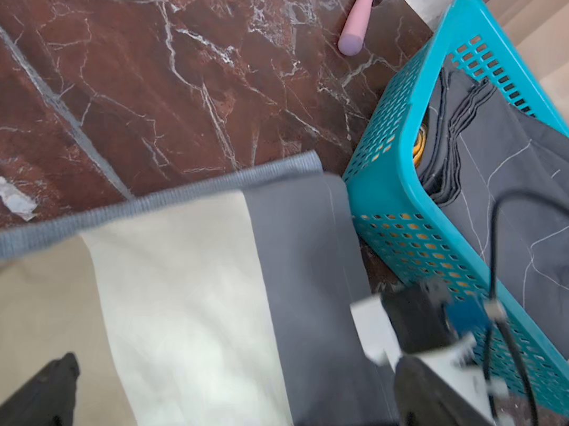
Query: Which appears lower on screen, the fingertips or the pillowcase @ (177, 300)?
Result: The fingertips.
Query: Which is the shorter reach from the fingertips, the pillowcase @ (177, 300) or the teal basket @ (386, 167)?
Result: The pillowcase.
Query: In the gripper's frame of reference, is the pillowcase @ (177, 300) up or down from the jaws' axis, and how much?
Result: Down by 7.8 cm.
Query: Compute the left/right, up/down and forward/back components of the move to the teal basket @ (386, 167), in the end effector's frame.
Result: Right by 10.9 cm, down by 2.2 cm, forward by 16.6 cm.
